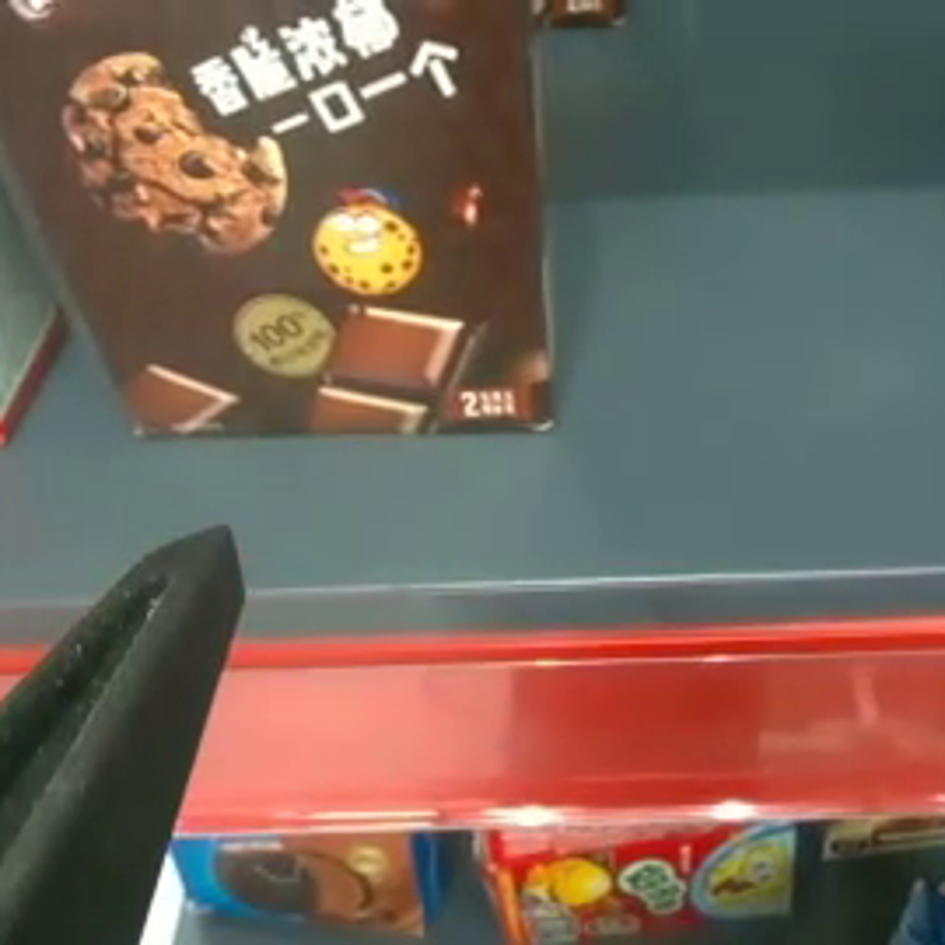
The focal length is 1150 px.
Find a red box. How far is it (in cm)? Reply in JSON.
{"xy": [586, 880], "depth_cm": 52.2}
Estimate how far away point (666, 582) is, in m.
0.203
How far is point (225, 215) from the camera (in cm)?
19.4
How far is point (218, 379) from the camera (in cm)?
21.9
